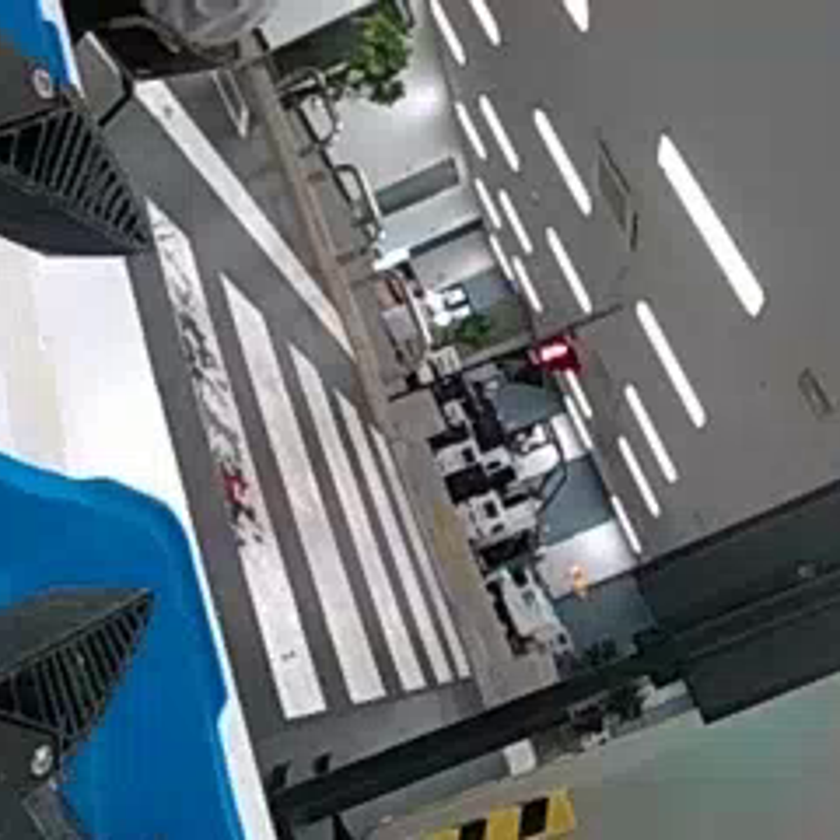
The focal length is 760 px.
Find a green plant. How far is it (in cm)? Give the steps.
Location: (379, 54)
Edges: (352, 49), (406, 63)
Apparent size = sqrt((406 - 352)^2 + (63 - 49)^2) = 56 px
True size ≈ 56.2 cm
Depth = focal length * true size / apparent size = 760 * 56.2 / 56 = 762.7 cm
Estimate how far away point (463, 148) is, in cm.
799.8
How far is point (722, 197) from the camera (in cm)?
430.7
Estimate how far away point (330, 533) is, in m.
3.93
